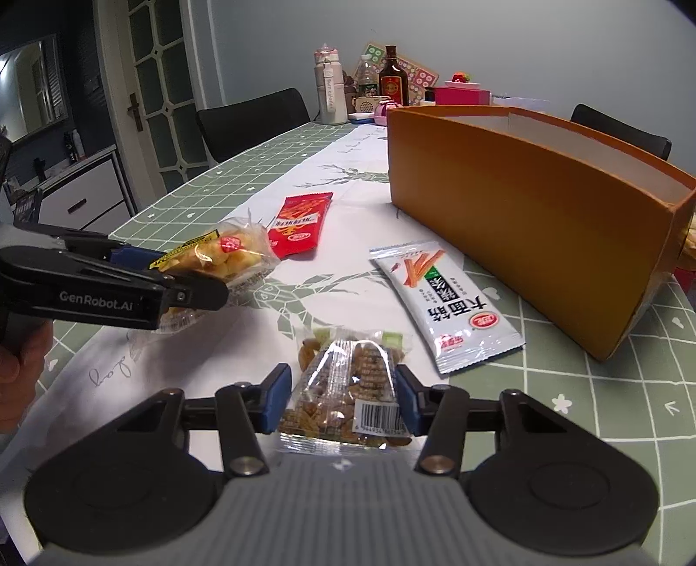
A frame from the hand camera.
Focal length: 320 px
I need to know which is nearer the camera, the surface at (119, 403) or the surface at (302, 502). the surface at (302, 502)
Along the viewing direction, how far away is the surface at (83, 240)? 6 inches
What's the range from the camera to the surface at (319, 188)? 18 inches
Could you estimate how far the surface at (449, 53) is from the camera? 32 inches
